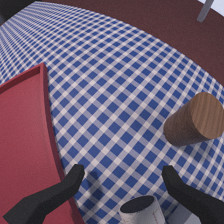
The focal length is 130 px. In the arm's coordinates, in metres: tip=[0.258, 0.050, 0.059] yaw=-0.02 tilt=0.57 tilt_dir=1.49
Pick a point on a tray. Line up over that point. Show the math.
Tray: at (17, 149)
Where the gripper would land: (122, 169)
Offset right in the image ≈ -0.120 m
Offset up in the image ≈ 0.006 m
Image right, in the arm's axes = (cos(yaw), sin(yaw)) = (cos(-0.02), sin(-0.02)) = (1.000, -0.020)
Image up, in the arm's axes = (-sin(yaw), cos(yaw)) = (0.020, 1.000)
Move = offset right × image right + offset up × image up = -0.120 × (1.000, -0.020) + 0.006 × (0.020, 1.000) = (-0.120, 0.008) m
Goal = tip + move = (0.258, 0.050) + (-0.120, 0.008) = (0.138, 0.058) m
Distance to move = √((-0.120)² + 0.008²) = 0.120 m
Already lined up (within 0.02 m)? 0.120 ≥ 0.02, so no
